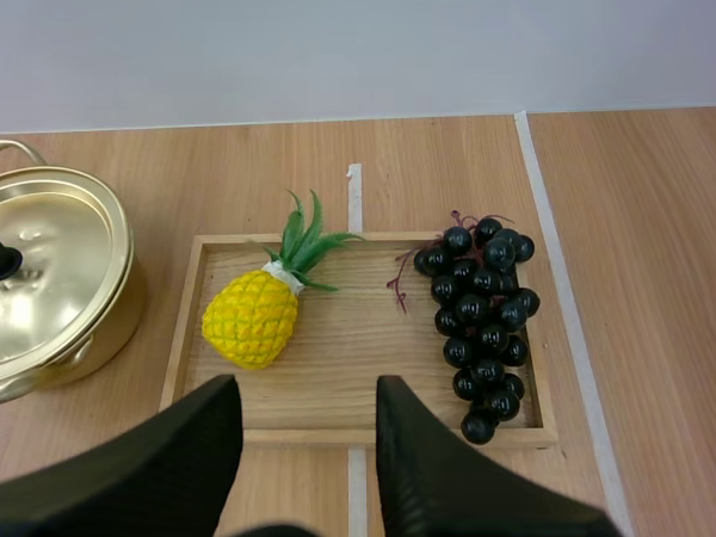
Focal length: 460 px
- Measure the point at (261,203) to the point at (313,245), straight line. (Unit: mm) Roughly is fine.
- About 117 mm
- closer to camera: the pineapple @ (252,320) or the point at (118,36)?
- The pineapple @ (252,320)
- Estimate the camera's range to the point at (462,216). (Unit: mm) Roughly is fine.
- About 400 mm
